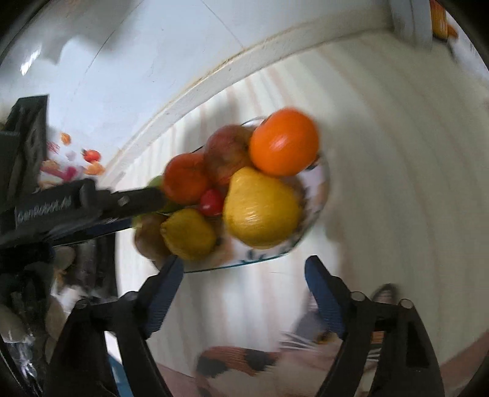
> Can you tell how far the yellow pear at <262, 213> is from the camera?
(A) 6.3 cm
(B) 1.3 cm
(C) 2.9 cm
(D) 13.6 cm
D
> How wide does the yellow pear at <262, 213> measure?
(A) 6.1 cm
(B) 2.6 cm
(C) 4.0 cm
(D) 1.7 cm
A
